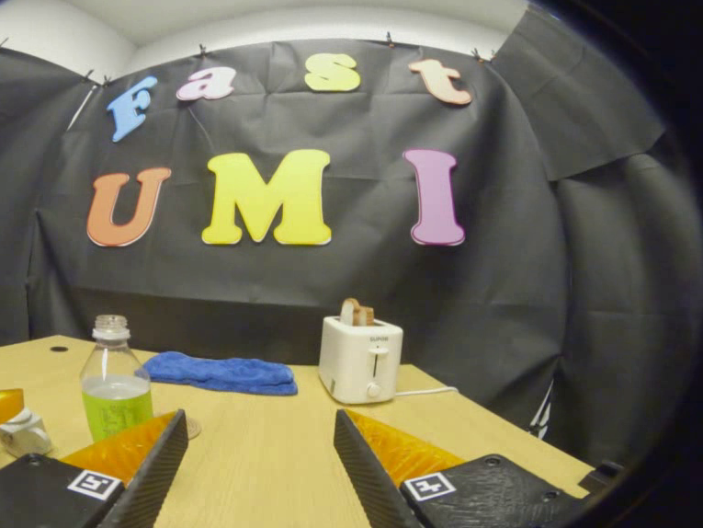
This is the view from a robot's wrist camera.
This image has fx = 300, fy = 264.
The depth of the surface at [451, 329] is 30 inches.
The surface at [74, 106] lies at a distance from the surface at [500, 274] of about 84 inches.
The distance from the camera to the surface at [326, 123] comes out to 35 inches.
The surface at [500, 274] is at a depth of 30 inches.
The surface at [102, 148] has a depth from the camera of 32 inches.
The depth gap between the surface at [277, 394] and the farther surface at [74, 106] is 12 inches.
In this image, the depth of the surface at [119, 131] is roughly 34 inches.
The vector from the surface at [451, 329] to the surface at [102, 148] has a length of 59 inches.
